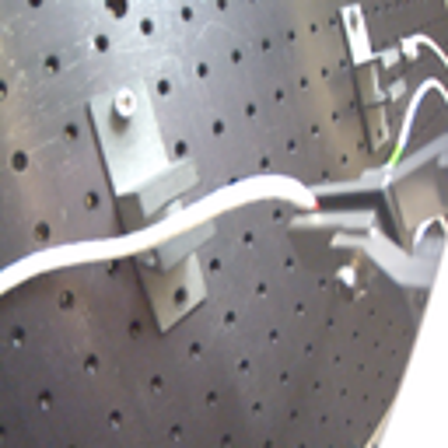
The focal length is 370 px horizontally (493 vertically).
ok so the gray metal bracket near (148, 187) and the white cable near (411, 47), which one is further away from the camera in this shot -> The white cable.
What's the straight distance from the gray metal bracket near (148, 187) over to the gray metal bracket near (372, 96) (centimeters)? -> 20.9 centimetres.
